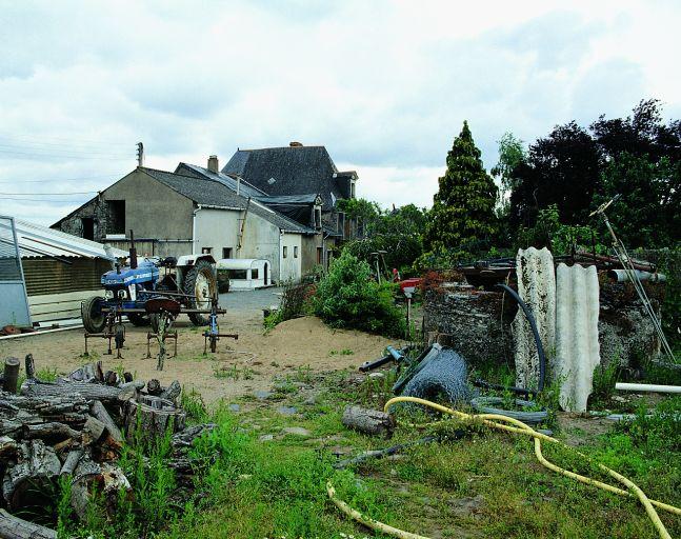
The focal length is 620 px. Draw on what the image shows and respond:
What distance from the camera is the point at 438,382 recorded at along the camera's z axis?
726 centimetres

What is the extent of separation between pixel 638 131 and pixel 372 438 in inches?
825

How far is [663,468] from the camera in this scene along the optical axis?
5266 mm

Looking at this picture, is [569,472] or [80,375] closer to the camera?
[569,472]

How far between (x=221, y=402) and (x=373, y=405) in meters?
1.84

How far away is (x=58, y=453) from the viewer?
466cm

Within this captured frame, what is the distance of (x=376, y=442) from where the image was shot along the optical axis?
6.13m

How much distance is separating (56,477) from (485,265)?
775 centimetres

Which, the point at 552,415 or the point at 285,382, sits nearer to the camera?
the point at 552,415

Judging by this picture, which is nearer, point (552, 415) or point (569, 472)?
point (569, 472)

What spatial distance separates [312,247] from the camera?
37.1 meters

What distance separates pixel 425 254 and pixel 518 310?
58.1 feet

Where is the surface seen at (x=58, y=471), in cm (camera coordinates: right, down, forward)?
(-196, 140, 432)

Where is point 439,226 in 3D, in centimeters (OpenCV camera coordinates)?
(433, -187, 2725)

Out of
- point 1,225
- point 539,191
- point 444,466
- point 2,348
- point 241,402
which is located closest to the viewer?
point 444,466

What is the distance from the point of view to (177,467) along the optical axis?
483 centimetres

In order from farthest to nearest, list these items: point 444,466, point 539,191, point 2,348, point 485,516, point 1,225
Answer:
point 539,191 → point 1,225 → point 2,348 → point 444,466 → point 485,516

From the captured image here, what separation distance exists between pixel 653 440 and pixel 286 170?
42242 millimetres

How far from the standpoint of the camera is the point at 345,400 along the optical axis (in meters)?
8.09

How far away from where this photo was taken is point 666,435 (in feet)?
20.1

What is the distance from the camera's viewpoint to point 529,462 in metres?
5.50

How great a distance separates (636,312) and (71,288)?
13.8 meters

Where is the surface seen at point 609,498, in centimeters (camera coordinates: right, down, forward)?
(202, 172, 467)
